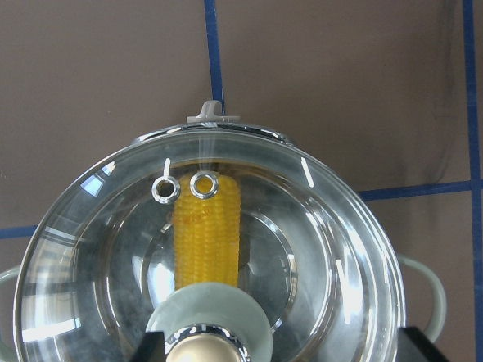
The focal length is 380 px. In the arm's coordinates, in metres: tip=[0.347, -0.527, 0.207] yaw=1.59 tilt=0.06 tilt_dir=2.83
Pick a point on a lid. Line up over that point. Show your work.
Lid: pixel (210, 201)
Spot straight below the gripper: (260, 256)
Error right in the image ≈ -0.037 m
Error up in the image ≈ 0.052 m
Image right, in the arm's axes = (cos(yaw), sin(yaw)) = (cos(1.59), sin(1.59)) = (-0.019, 1.000)
Image up, in the arm's axes = (-sin(yaw), cos(yaw)) = (-1.000, -0.019)
Move = error right * image right + error up * image up = -0.037 * (-0.019, 1.000) + 0.052 * (-1.000, -0.019) = (-0.051, -0.038) m
Goal = tip + move = (0.347, -0.527) + (-0.051, -0.038) = (0.296, -0.565) m
Length of the move = sqrt((-0.051)^2 + (-0.038)^2) = 0.064 m
Lined up before moving (within 0.02 m)? 0.064 >= 0.02, so no
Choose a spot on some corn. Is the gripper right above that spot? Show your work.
Corn: pixel (205, 223)
Spot straight below the gripper: (260, 256)
Error right in the image ≈ -0.041 m
Error up in the image ≈ 0.036 m
Image right, in the arm's axes = (cos(yaw), sin(yaw)) = (cos(1.59), sin(1.59)) = (-0.019, 1.000)
Image up, in the arm's axes = (-sin(yaw), cos(yaw)) = (-1.000, -0.019)
Move = error right * image right + error up * image up = -0.041 * (-0.019, 1.000) + 0.036 * (-1.000, -0.019) = (-0.035, -0.042) m
Goal = tip + move = (0.347, -0.527) + (-0.035, -0.042) = (0.312, -0.569) m
Length of the move = sqrt((-0.035)^2 + (-0.042)^2) = 0.055 m
Lined up (within 0.02 m)? 0.055 >= 0.02, so no
